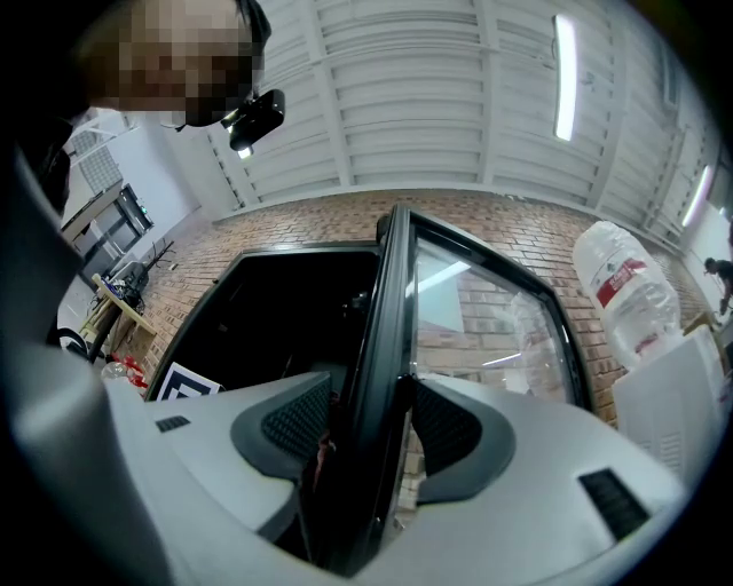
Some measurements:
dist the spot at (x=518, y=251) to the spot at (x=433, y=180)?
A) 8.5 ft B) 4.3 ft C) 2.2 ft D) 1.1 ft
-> B
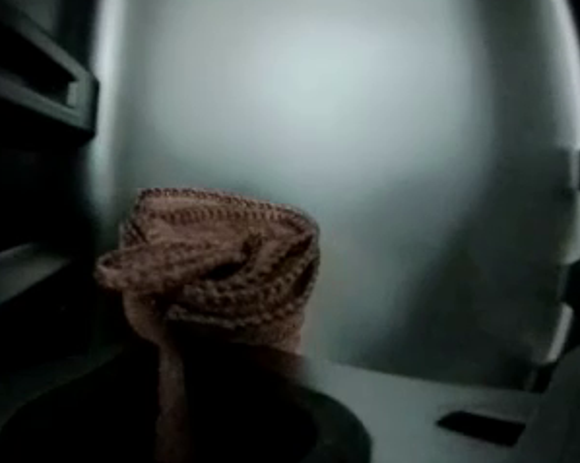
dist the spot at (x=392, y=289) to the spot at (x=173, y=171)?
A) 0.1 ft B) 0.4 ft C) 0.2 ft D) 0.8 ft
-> B
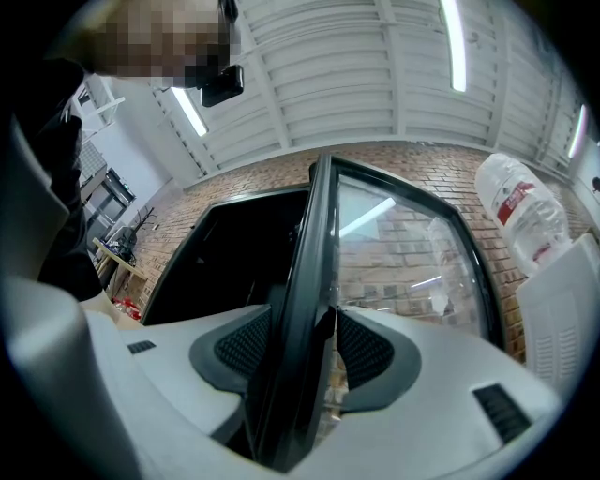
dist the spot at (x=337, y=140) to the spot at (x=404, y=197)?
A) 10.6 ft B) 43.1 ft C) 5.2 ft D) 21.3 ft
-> C
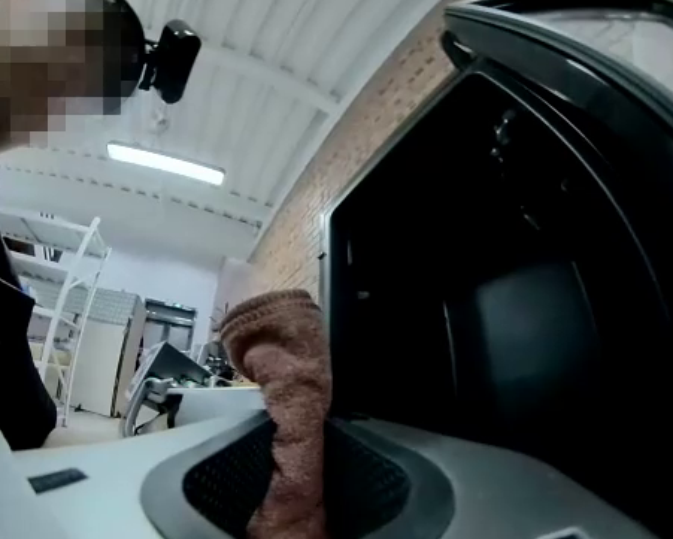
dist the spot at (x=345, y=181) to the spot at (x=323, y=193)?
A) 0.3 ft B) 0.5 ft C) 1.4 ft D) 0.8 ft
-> D
